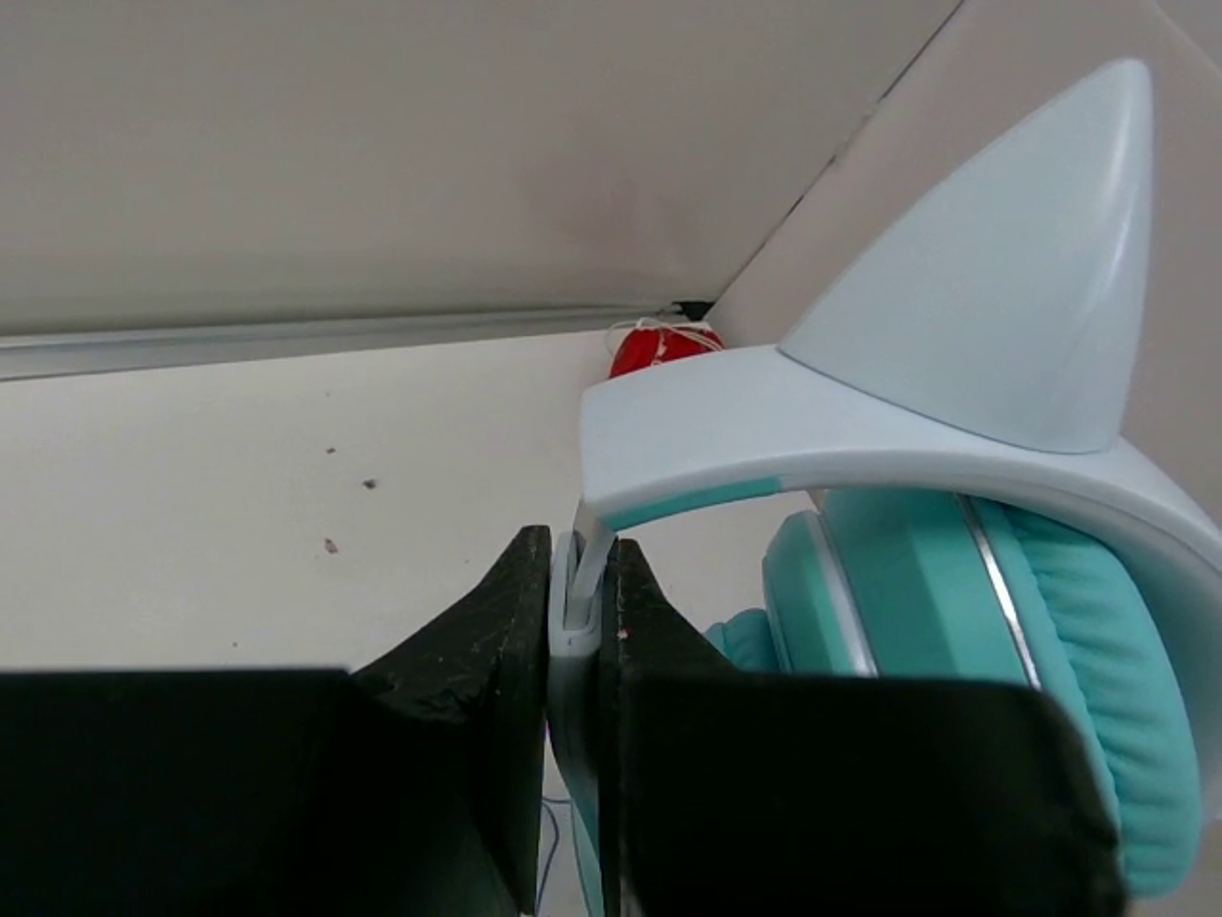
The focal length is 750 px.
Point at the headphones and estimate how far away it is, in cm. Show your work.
Location: (995, 539)
Endpoints: (583, 478), (1167, 478)
Size in pixels = 1167 - 583 = 584 px
True size ≈ 8.0 cm
Distance = focal length · true size / size in pixels = 750 · 8.0 / 584 = 10.3 cm
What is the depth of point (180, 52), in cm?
46.0
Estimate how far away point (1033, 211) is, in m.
0.091
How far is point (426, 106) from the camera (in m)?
0.571
